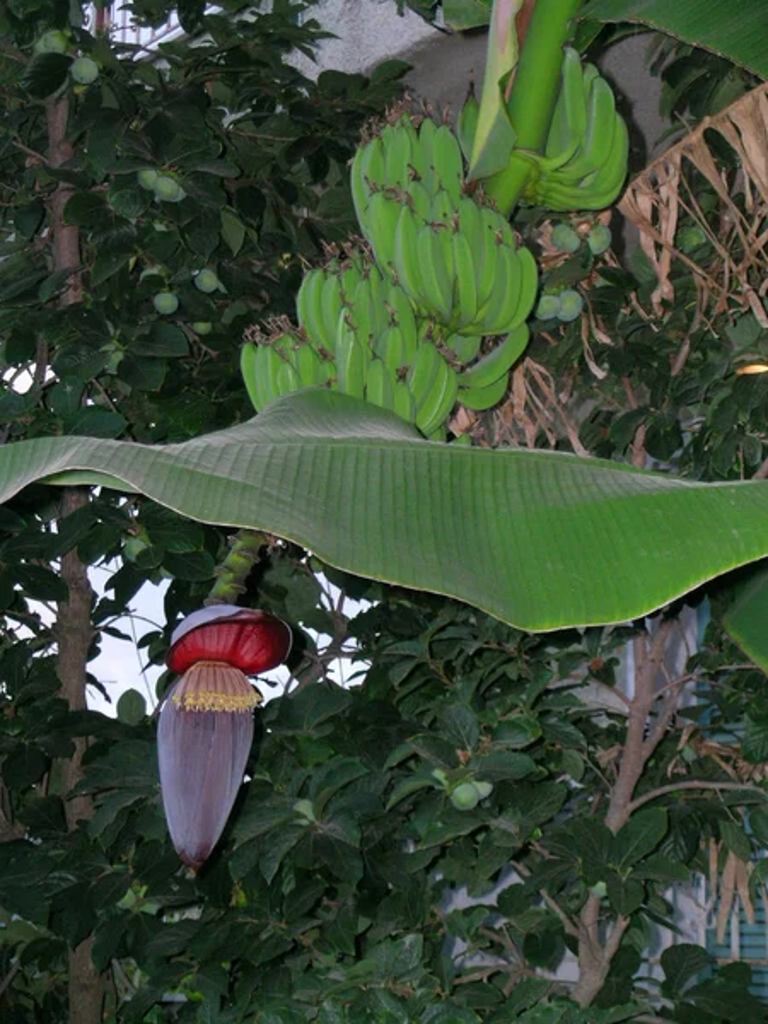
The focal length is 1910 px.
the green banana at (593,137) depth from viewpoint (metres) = 2.6
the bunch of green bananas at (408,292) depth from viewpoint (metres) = 2.5
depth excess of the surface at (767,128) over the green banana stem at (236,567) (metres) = 0.7
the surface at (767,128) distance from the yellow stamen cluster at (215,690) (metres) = 1.2
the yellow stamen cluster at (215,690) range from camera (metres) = 2.1
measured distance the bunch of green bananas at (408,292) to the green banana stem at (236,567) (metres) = 0.6
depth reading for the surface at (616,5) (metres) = 2.3
